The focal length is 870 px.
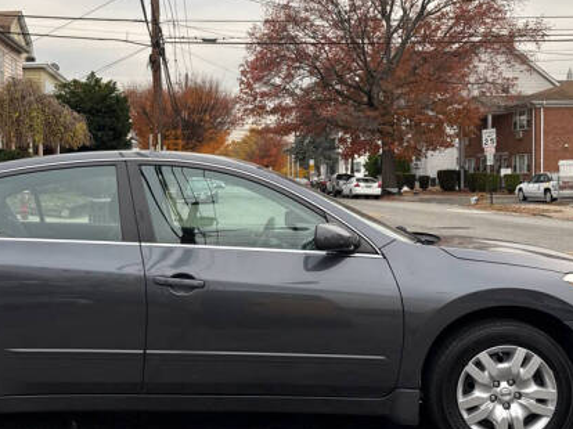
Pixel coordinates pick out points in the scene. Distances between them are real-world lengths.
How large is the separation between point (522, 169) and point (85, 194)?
54.6 m

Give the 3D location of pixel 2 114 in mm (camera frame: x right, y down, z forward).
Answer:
(-9444, -3347, 28059)

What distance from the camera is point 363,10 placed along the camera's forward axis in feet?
162

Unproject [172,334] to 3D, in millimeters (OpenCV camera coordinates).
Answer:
(-549, 576, 4151)

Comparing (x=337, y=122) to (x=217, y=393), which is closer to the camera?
(x=217, y=393)

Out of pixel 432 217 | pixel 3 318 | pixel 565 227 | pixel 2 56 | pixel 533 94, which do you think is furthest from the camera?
pixel 533 94

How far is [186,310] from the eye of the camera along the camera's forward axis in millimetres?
4155

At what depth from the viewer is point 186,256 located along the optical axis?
4.23 meters

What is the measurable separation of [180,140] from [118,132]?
67.0 feet

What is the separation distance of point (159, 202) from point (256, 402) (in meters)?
1.10

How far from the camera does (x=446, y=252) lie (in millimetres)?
4449

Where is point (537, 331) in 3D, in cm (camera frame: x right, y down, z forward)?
(119, 56, 436)

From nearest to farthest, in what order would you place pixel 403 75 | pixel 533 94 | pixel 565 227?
pixel 565 227 < pixel 403 75 < pixel 533 94

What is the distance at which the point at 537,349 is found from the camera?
4.32 meters

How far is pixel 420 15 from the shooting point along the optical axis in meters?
49.6

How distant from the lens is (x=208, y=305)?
164 inches

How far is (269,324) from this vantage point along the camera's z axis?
4180 millimetres

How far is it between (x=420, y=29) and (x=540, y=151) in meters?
11.1

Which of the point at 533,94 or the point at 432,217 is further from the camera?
the point at 533,94

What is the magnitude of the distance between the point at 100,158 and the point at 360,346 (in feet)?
5.35

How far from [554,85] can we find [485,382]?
62924 mm

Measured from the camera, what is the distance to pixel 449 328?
434 cm

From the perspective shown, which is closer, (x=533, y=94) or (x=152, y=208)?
(x=152, y=208)
